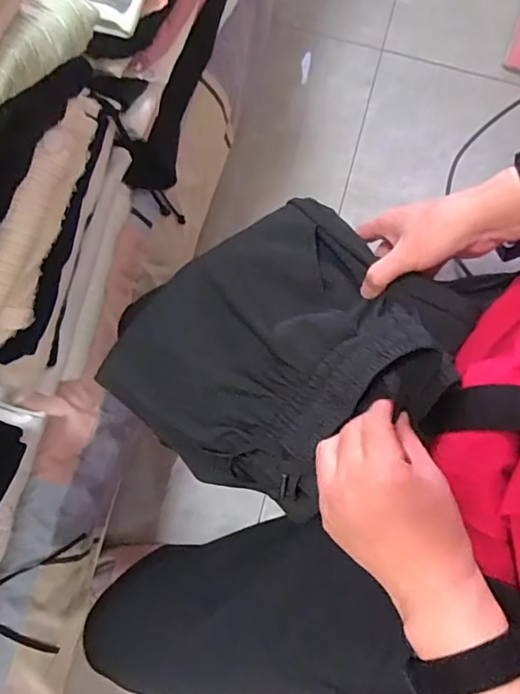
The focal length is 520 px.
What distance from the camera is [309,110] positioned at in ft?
3.708

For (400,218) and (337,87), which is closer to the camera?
(400,218)

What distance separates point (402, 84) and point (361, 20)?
0.214 meters

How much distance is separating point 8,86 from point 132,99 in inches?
9.15

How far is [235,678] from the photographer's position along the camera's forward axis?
428 millimetres

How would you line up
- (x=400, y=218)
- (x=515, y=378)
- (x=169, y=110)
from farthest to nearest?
(x=169, y=110) > (x=400, y=218) > (x=515, y=378)

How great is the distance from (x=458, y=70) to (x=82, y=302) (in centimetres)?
107.3

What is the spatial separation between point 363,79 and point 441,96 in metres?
0.177

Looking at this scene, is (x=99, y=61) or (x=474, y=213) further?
(x=99, y=61)

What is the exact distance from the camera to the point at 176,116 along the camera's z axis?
2.062ft

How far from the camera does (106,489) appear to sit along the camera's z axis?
62.4 centimetres

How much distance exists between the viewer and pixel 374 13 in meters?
1.227

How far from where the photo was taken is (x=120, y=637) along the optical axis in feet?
1.474

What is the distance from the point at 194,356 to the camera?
17.40 inches

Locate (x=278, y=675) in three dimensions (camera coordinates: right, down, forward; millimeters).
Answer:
(15, 265, 417)

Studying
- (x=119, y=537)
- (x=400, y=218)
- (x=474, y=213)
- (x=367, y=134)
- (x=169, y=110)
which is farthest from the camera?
(x=367, y=134)

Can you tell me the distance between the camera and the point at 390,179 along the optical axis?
112.7cm

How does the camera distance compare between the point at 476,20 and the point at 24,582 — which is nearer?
the point at 24,582

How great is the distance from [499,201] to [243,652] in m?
0.408

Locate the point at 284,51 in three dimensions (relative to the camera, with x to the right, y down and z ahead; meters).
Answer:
(0.054, -0.640, 1.116)

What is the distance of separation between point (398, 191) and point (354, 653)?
3.095 feet

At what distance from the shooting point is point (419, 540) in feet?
1.002

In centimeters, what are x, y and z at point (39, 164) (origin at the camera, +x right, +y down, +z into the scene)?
(-16.8, -13.9, 38.9)
